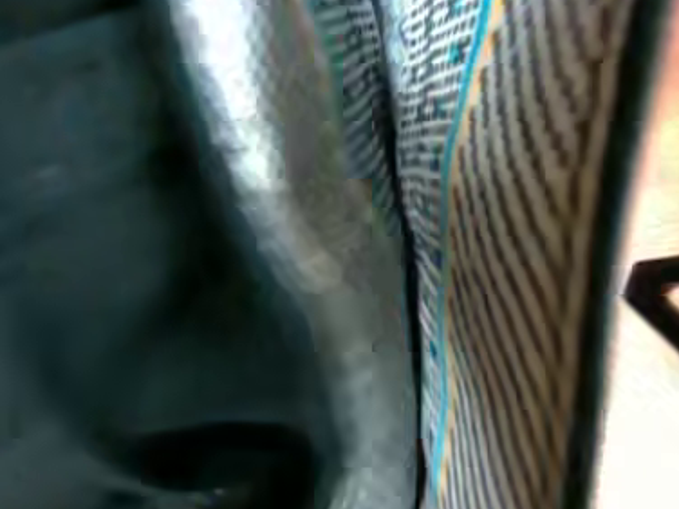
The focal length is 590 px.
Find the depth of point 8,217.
236 millimetres
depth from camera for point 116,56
241 millimetres
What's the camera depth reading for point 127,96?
242 millimetres
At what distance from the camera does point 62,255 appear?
241 millimetres
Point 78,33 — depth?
239 millimetres
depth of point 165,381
251 millimetres
